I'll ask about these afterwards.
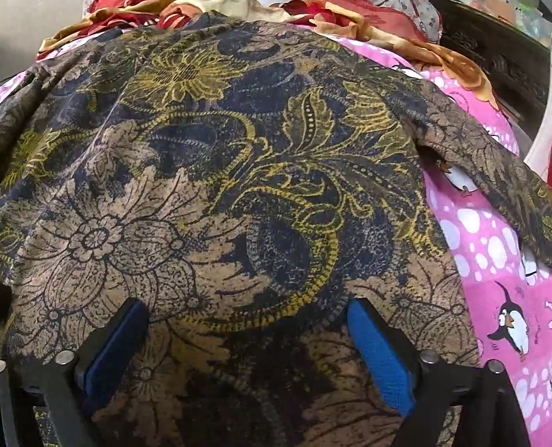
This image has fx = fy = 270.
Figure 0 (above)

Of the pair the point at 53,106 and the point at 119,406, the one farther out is the point at 53,106.
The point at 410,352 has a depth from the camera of 7.1 centimeters.
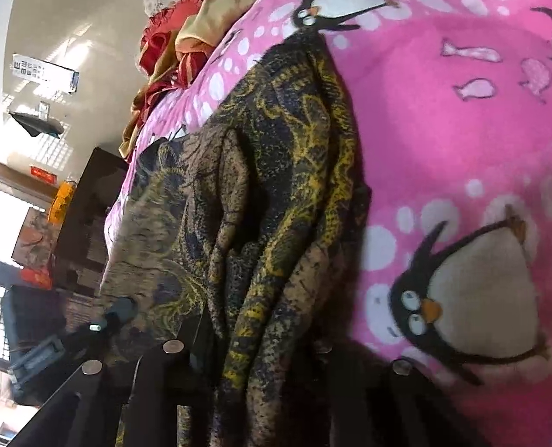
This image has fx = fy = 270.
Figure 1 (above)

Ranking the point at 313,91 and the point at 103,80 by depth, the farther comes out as the point at 103,80.
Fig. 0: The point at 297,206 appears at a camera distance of 13.8 centimeters.
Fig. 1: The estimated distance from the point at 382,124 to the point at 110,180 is 199.0 centimeters.
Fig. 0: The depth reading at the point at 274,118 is 16.8 centimeters.
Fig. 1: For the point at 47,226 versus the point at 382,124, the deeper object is the point at 47,226.
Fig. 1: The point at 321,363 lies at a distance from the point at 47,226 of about 230.3 centimeters.
